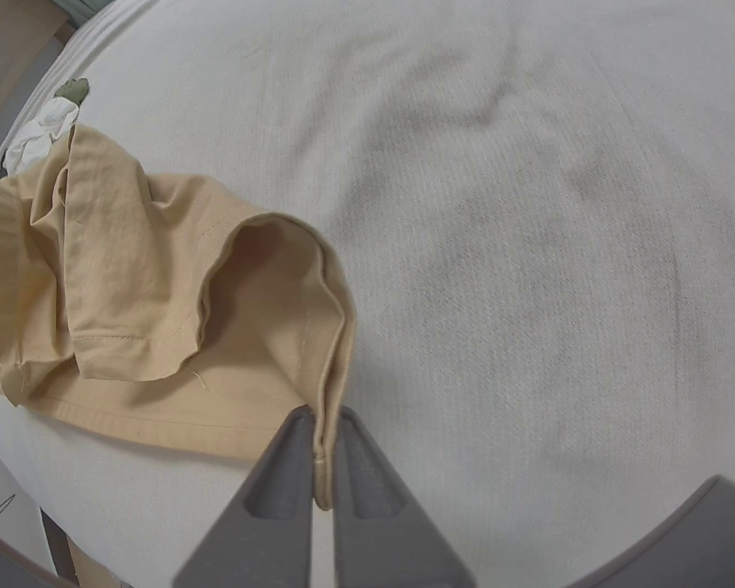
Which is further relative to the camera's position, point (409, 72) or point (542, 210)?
point (409, 72)

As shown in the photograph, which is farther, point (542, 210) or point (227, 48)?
point (227, 48)

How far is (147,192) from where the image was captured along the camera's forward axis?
0.125 m

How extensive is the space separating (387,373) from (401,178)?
0.295 ft

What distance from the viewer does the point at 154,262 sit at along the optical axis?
12.0 cm

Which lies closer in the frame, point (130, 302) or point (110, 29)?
point (130, 302)

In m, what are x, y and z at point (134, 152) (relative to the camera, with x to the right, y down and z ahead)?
(-0.210, -0.125, 0.185)

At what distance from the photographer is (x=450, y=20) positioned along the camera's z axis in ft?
0.482

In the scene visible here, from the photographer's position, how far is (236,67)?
177mm

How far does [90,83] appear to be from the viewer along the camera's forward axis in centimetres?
26.0

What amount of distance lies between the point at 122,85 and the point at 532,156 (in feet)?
1.493

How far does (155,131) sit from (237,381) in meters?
0.234

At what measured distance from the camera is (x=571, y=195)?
0.383ft

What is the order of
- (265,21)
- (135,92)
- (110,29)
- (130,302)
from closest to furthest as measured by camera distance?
(130,302), (265,21), (135,92), (110,29)

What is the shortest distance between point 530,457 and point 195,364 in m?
0.152

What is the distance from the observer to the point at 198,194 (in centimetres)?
12.8

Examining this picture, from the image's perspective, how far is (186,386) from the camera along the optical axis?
11.9cm

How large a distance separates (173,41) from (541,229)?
0.433m

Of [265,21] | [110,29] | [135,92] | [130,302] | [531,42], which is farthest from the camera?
[110,29]

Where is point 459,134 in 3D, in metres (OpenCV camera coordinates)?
(0.049, -0.078, 0.130)

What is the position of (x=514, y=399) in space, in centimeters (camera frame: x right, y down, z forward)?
(6.0, 4.3, 11.0)

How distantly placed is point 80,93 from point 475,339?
0.617 meters

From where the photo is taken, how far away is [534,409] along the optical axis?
0.354ft
